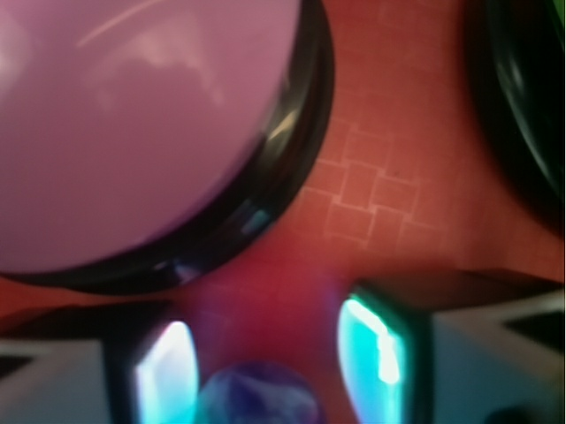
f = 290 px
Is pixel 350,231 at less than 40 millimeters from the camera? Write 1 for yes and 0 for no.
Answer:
0
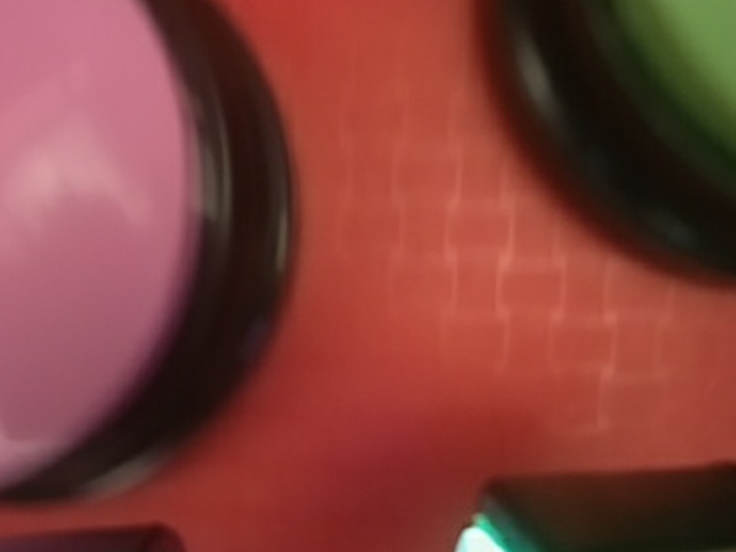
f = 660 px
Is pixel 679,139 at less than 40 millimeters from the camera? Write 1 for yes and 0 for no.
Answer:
0
